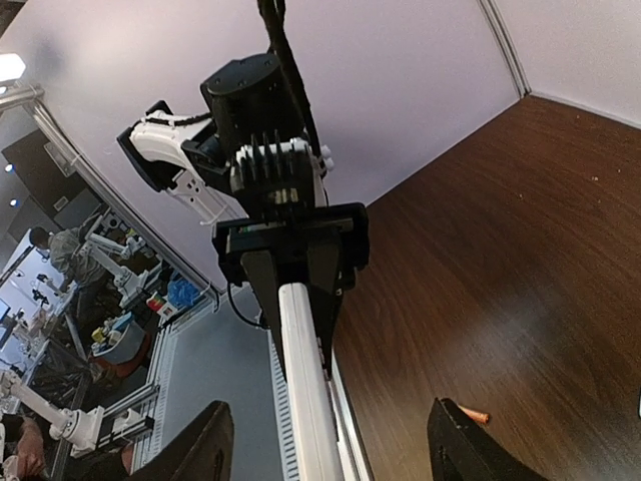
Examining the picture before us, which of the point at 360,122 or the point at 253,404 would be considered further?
the point at 360,122

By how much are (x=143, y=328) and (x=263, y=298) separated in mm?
1930

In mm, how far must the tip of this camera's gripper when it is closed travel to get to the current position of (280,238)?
126

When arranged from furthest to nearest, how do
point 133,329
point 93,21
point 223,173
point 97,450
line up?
point 133,329 > point 97,450 > point 93,21 > point 223,173

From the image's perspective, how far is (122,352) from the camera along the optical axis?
62.11 inches

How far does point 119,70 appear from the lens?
581 mm

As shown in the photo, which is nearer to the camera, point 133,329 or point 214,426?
point 214,426

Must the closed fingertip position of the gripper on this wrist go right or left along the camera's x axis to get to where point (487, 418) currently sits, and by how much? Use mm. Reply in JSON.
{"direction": "right", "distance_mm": 182}

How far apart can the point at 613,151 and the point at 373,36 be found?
0.546 meters

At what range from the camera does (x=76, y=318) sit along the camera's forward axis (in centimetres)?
283.4

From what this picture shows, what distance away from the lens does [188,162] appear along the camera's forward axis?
0.325 meters

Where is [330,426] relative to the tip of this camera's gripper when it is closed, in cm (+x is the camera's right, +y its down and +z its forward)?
(0.0, 2.0, 2.8)

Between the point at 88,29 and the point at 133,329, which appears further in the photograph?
the point at 133,329

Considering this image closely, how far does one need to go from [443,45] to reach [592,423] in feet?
2.598

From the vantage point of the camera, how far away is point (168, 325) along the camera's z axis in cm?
97.4

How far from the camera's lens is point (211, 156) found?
288 mm

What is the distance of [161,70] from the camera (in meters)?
0.606

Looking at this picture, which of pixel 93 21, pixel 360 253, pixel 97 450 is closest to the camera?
pixel 360 253

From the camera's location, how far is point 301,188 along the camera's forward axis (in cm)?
14.7

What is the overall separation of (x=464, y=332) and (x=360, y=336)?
0.568 feet

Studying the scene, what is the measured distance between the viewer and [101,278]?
2.903 metres

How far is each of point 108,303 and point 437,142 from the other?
3436 mm

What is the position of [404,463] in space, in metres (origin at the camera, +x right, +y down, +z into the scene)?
(0.095, 0.270, 0.339)

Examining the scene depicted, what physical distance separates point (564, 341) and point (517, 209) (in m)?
0.253

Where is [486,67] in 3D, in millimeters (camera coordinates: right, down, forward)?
(413, -438, 731)

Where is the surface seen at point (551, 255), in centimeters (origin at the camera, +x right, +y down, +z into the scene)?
(32.3, 2.4, 41.2)

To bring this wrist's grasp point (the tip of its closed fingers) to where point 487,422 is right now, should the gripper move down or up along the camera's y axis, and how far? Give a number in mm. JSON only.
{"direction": "down", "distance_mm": 155}
